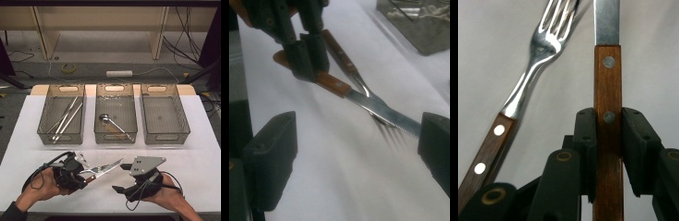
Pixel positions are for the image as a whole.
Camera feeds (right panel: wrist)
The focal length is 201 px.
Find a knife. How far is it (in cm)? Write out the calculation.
Position in the image: (608, 87)
Opposite edges: (594, 110), (621, 110)
Apparent size = 621 − 594 = 27 px
Actual size ≈ 1.2 cm
Distance = focal length × actual size ÷ apparent size = 201 × 1.2 ÷ 27 = 8.9 cm
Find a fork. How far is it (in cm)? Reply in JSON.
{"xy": [534, 60], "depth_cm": 14.1}
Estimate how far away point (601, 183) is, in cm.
8.7
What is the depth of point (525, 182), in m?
0.137
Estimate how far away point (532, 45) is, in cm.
14.2
